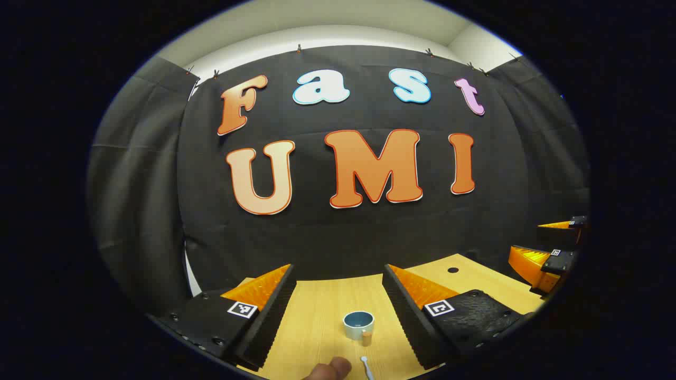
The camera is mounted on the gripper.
- point (313,213) → the pale wooden desktop at (322,316) length: 16 inches
- depth to the pale wooden desktop at (322,316): 15 inches
- distance camera to point (449,120): 20 inches
- point (194,184) range from camera: 23 inches
- point (442,120) to point (194,184) dist: 45 inches
- depth to point (457,168): 21 inches
- point (442,120) observed depth: 21 inches
